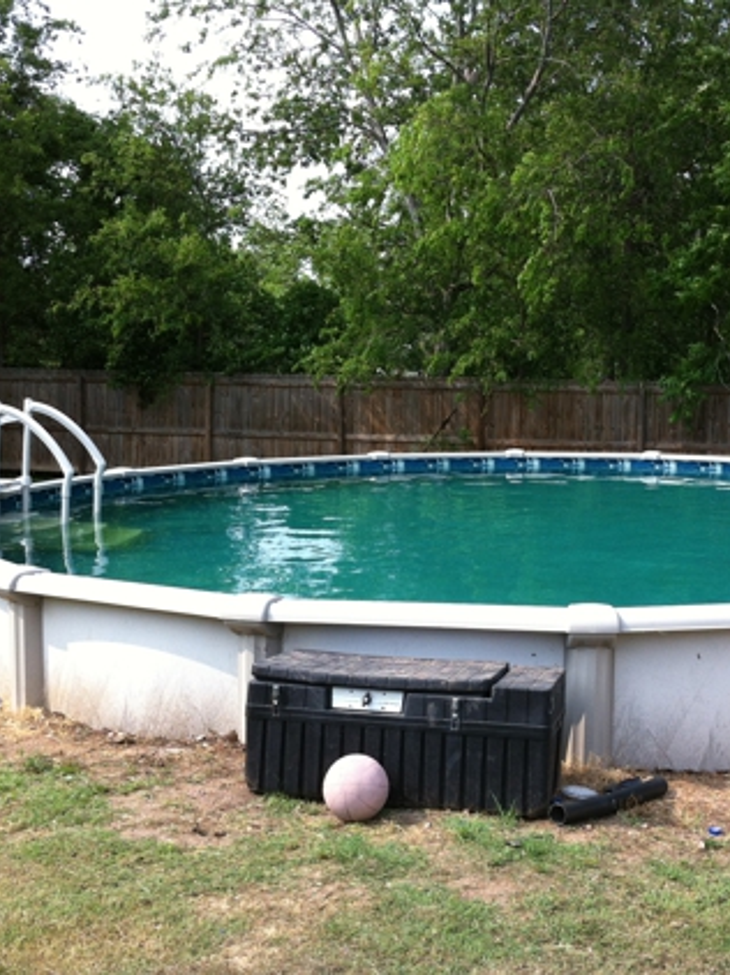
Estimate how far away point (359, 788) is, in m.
4.184
